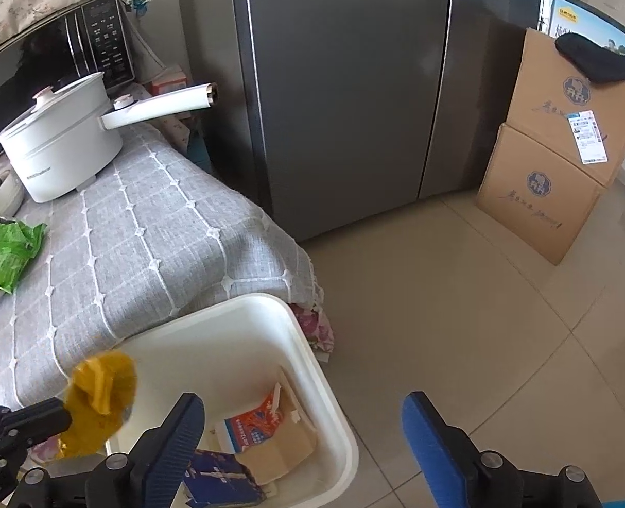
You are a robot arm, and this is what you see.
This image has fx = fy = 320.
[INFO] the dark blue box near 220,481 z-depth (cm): 32
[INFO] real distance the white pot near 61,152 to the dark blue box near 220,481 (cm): 56
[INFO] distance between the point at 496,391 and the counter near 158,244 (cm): 62
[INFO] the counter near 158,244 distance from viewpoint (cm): 32
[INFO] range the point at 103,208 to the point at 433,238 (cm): 74
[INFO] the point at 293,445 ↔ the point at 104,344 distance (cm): 31
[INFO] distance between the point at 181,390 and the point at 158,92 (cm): 70
